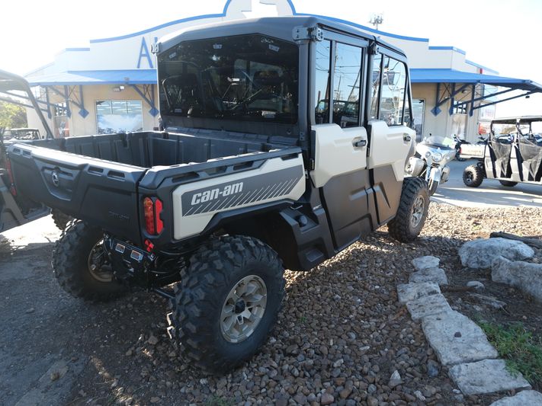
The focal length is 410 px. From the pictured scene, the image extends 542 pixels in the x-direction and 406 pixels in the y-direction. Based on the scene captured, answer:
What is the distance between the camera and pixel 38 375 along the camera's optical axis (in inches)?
120

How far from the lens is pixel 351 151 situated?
152 inches

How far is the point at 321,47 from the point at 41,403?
131 inches

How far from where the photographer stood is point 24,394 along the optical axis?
2844 millimetres

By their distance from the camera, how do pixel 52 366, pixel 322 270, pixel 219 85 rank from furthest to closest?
pixel 322 270, pixel 219 85, pixel 52 366

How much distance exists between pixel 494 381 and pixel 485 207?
6.52 m

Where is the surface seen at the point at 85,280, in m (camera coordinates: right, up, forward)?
(-1.69, -0.71, 3.75)

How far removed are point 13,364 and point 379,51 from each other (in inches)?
168

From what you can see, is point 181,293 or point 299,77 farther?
point 299,77

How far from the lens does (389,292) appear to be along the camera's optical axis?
161 inches

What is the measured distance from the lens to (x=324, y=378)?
9.39ft

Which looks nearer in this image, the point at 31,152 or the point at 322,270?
the point at 31,152

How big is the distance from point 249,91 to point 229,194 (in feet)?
4.36

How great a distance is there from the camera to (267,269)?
9.79 ft

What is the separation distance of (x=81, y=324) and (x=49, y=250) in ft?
7.91

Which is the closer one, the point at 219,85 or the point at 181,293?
the point at 181,293

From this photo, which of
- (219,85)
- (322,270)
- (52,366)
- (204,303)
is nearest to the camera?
(204,303)

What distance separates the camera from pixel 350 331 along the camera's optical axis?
3444 millimetres

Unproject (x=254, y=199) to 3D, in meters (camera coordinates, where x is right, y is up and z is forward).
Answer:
(-0.11, 0.03, 2.91)

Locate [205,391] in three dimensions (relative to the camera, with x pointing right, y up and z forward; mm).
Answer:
(-439, -1265, 2765)

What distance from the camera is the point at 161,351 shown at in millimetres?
3200

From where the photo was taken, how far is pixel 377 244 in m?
5.51

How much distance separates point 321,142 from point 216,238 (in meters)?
1.20
